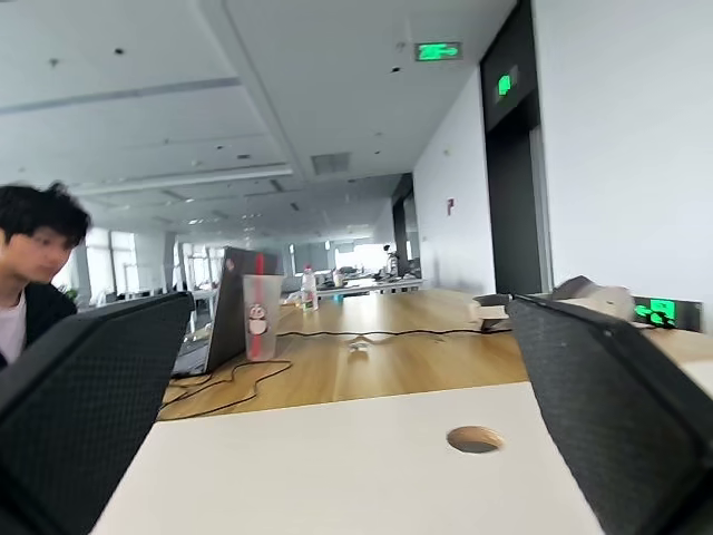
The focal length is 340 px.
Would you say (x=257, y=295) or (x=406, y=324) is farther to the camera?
(x=406, y=324)

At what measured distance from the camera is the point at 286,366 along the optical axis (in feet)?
2.084

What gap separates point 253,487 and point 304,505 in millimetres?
55

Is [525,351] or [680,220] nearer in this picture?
[525,351]

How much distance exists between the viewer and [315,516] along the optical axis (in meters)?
0.236

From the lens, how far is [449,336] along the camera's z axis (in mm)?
730

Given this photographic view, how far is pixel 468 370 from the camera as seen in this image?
0.506m

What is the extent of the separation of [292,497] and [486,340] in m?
0.510

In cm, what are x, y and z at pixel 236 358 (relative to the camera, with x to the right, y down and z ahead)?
(-26.0, 15.7, 72.6)

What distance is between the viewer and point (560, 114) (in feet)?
6.142

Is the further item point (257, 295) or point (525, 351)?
point (257, 295)

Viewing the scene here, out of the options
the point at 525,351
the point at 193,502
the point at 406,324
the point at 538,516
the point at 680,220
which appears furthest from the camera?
the point at 680,220

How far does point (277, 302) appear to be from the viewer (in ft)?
2.351

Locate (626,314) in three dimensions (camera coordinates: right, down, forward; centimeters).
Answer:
(44.7, 4.9, 56.1)

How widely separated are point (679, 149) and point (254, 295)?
158.2 centimetres

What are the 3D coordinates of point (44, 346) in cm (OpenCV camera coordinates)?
(-5.0, 1.0, 5.3)

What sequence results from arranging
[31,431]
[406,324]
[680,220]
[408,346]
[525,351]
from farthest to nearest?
[680,220] > [406,324] > [408,346] > [525,351] > [31,431]

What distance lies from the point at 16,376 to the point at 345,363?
0.578 m

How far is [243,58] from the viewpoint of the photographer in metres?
2.363

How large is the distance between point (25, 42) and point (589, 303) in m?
3.257

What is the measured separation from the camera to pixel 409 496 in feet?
0.795

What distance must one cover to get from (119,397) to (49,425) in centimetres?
1.3

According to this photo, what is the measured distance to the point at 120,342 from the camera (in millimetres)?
61
